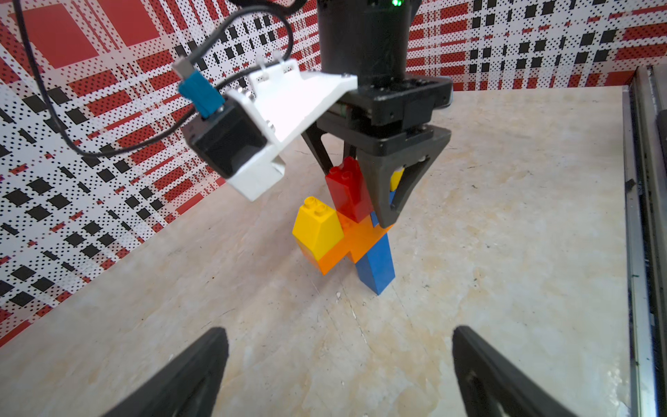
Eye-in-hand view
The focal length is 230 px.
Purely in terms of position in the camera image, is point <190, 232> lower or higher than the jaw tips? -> higher
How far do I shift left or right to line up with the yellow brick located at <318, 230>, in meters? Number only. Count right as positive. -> -0.014
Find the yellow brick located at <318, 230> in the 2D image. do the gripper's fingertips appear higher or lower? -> lower
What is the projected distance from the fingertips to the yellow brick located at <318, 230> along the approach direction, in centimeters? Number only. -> 8.8
